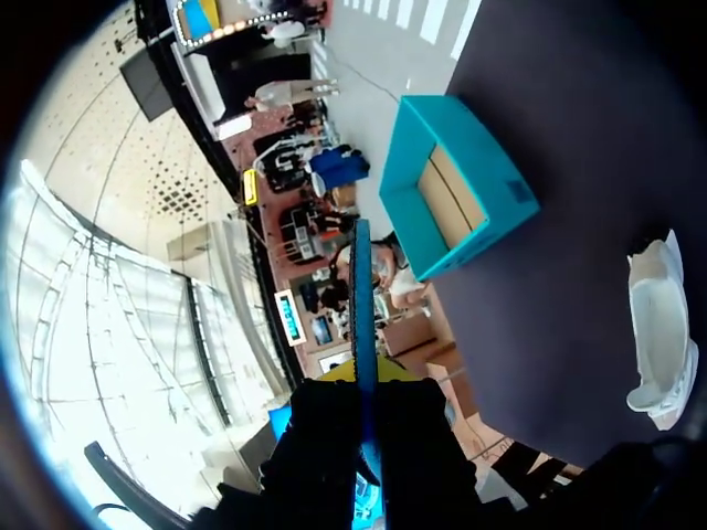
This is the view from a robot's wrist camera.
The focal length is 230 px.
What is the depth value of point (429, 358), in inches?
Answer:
97.0 inches.
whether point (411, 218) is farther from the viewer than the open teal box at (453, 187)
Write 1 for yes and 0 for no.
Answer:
1
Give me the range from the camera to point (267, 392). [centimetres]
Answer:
544.9 centimetres.
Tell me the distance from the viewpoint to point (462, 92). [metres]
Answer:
0.352 metres.
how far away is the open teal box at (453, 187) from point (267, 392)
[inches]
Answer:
268.0 inches.
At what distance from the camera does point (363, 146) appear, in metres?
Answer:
3.164 metres.
